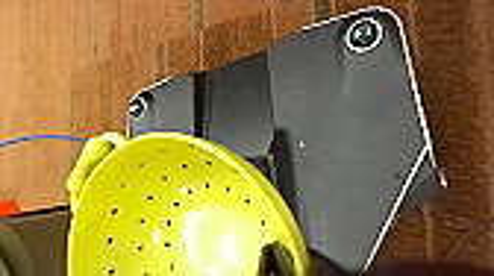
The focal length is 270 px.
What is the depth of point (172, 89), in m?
0.63
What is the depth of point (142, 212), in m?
0.15
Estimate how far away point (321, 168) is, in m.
0.43
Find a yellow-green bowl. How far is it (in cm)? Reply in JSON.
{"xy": [180, 209], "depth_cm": 15.7}
